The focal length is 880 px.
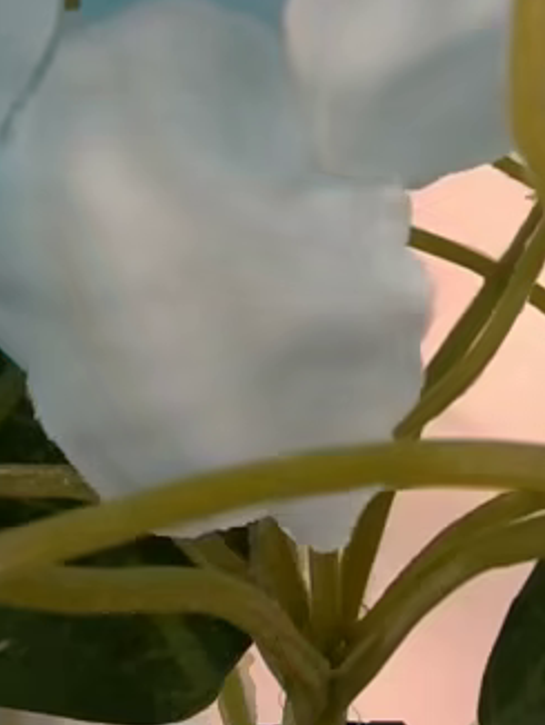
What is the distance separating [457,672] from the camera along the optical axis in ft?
0.830

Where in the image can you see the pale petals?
(181, 250)

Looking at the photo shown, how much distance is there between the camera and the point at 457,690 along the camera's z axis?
9.97 inches

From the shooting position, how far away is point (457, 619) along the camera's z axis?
0.830 feet

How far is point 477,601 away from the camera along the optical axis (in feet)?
0.823
